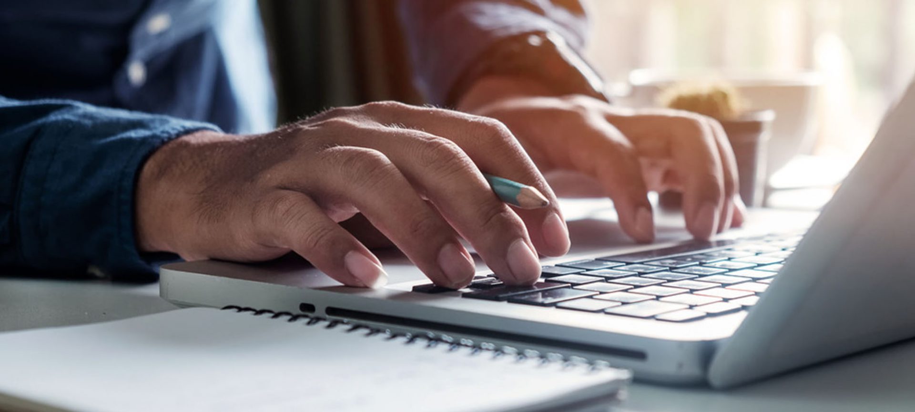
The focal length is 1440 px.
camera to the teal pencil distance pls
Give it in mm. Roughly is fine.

about 576 millimetres

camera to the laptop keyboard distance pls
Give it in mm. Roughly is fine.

about 563 millimetres

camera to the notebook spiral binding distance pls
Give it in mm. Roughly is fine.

about 483 millimetres

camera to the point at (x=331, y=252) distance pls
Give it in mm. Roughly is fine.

about 568 millimetres

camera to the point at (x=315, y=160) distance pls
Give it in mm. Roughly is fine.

about 604 millimetres

